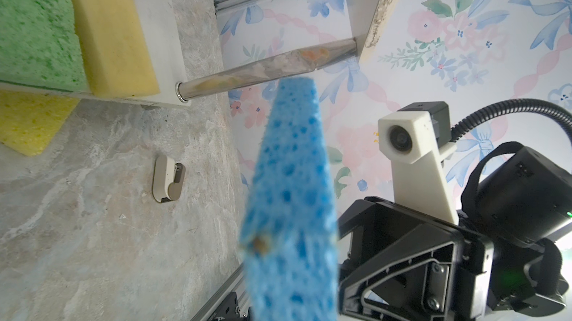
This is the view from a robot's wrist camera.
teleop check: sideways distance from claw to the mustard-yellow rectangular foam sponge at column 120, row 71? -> Compared with the fingertips, the mustard-yellow rectangular foam sponge at column 120, row 71 sits off to the side by 183 millimetres left.
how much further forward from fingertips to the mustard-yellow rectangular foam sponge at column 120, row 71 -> Counting only the direction the gripper points, the mustard-yellow rectangular foam sponge at column 120, row 71 is ahead of the jaw tips by 186 millimetres.
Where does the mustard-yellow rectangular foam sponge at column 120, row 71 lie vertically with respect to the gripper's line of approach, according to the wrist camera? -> The gripper-frame vertical offset from the gripper line to the mustard-yellow rectangular foam sponge at column 120, row 71 comes out to 35 millimetres up.
